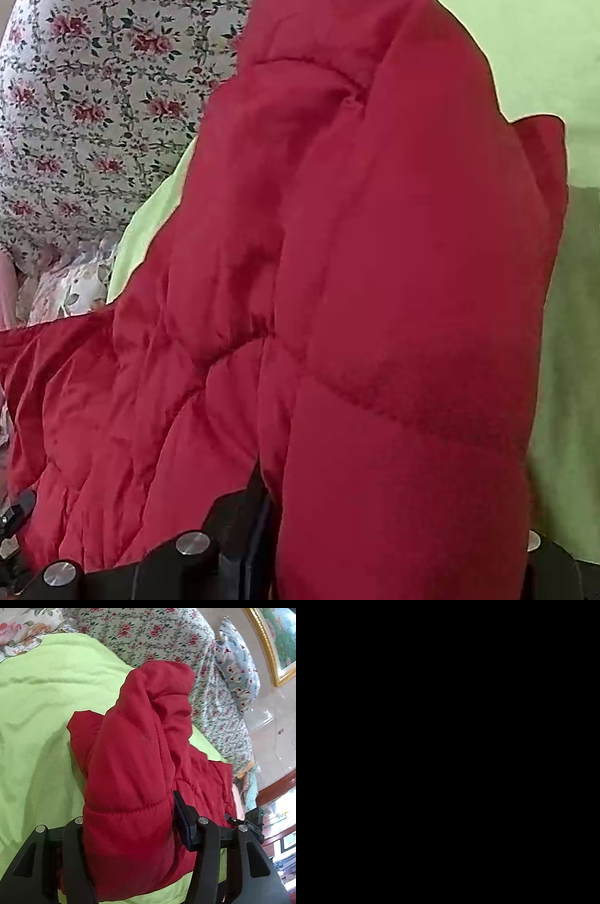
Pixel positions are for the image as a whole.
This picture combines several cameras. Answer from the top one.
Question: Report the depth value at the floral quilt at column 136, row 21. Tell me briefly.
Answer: 45.5 cm from the camera.

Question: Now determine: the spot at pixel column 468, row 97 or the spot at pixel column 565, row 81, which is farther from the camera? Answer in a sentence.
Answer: I think the spot at pixel column 565, row 81.

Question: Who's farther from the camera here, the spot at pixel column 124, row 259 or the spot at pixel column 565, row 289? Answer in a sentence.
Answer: I'd go with the spot at pixel column 124, row 259.

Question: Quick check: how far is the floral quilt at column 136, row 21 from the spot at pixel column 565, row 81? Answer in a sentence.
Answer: My estimate is 48.3 cm.

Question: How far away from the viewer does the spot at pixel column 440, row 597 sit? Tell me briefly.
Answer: About 5.7 cm.

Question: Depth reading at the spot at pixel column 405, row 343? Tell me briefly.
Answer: Close to 7.3 cm.

